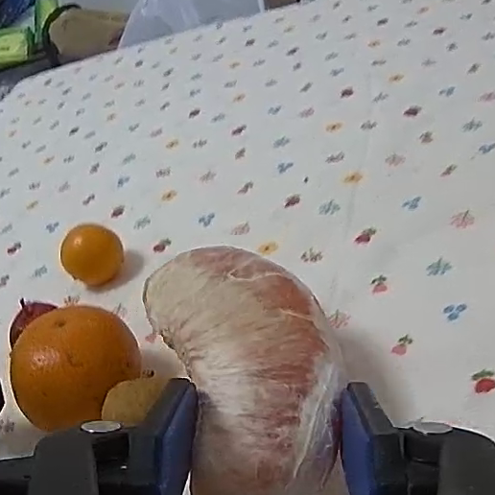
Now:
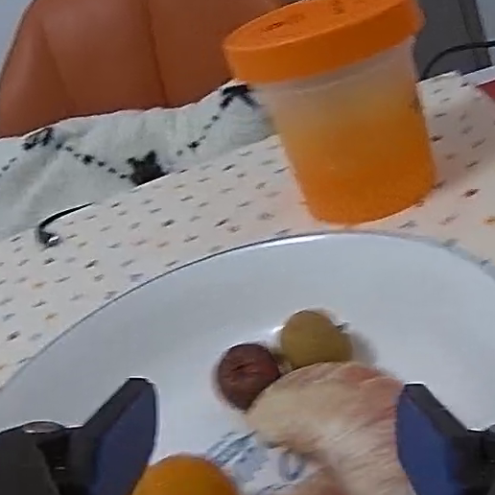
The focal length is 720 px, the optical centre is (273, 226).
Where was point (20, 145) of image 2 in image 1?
out of view
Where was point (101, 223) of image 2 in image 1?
out of view
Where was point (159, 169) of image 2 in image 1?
out of view
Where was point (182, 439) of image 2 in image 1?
out of view
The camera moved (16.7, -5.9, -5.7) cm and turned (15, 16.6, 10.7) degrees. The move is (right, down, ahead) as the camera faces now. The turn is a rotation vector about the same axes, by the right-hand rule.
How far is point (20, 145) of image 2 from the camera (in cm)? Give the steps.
Same point in image 1: out of view, so can't triangulate
Estimated depth ≈ 89.7 cm
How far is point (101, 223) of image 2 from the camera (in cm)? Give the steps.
Same point in image 1: out of view, so can't triangulate
Estimated depth ≈ 50.3 cm
